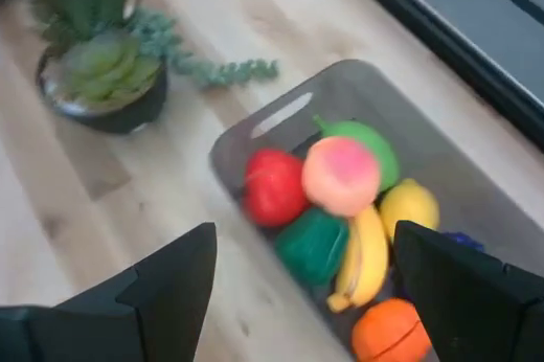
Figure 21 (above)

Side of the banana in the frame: right.
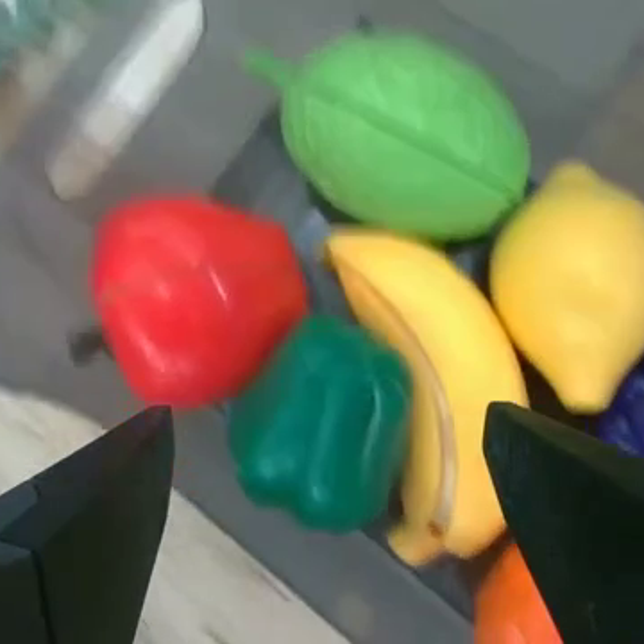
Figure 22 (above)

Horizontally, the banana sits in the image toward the right.
